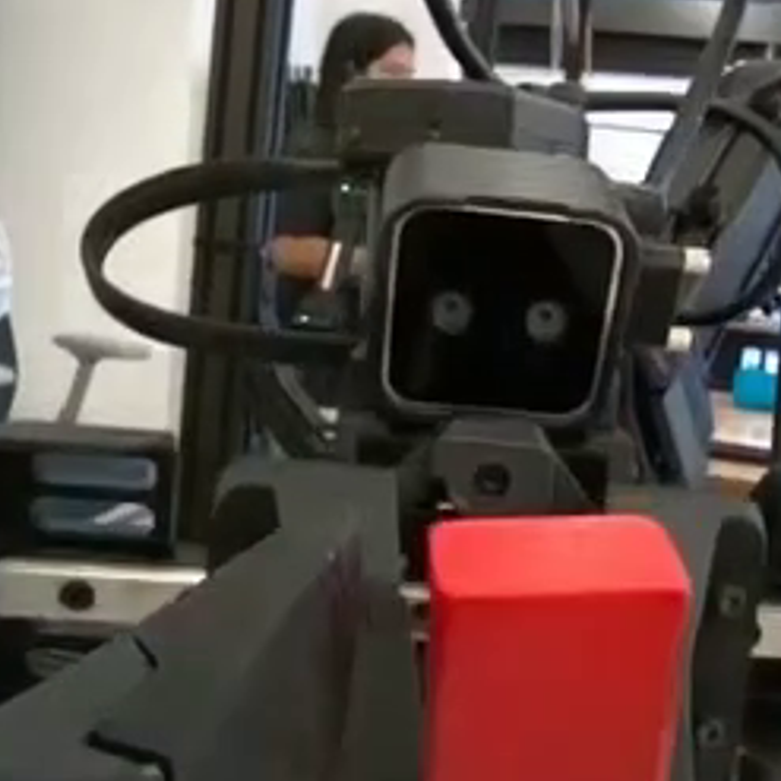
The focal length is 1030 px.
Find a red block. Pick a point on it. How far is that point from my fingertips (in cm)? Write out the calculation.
Where the fingertips would meet: at (610, 554), depth ≈ 10.9 cm
Red block: at (558, 640), depth ≈ 9.3 cm
Forward = object depth - fingertip depth = 9.3 - 10.9 = -1.6 cm
Right of the fingertips ≈ -0.6 cm
Down from the fingertips ≈ 0.5 cm
Straight-line distance = √(forward² + right² + down²) = √((-1.6)² + (-0.6)² + 0.5²) = 1.8 cm
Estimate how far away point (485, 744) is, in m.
0.097
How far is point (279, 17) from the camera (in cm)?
58.5
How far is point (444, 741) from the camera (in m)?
0.097
